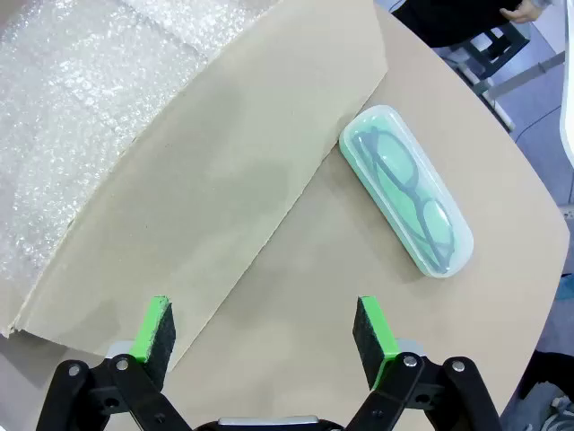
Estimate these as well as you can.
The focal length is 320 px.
What distance separates the spot at [509, 163] from the table at [314, 297] (millimeters)? Answer in JSON. Answer: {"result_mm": 298}
Tell me if the table at [314, 297] is farther away than the spot at [467, 207]. Answer in JSON. Answer: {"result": false}
how far away is the spot at [509, 163] from the camera in this shot
(Unit: millimeters) Answer in JSON. Answer: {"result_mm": 333}
Of the spot at [367, 36] and the spot at [279, 134], is the latter farther from the camera? Answer in JSON. Answer: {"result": false}
Would you say the spot at [447, 51] is behind the spot at [11, 209], depth-wise, from the camera's view? Answer in JSON. Answer: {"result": true}
Say how far the spot at [491, 132] is from the spot at [467, 207]. (Unit: millimeters) Answer in JSON. Answer: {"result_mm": 114}
What is the Euclidean distance between the spot at [279, 134] and the spot at [447, 51] (millimeters)? Answer in JSON. Answer: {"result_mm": 1781}
Give me the range from the camera to the spot at [491, 132]. (Unit: millimeters) Answer in JSON. Answer: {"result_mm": 329}
